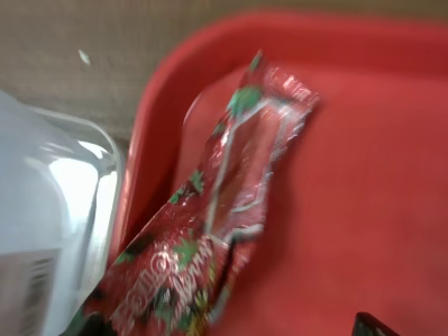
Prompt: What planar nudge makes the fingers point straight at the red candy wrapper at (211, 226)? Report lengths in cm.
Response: It needs 0.7 cm to the left and 0.4 cm up.

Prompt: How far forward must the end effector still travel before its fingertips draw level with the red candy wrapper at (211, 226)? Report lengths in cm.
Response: Approximately 4.8 cm.

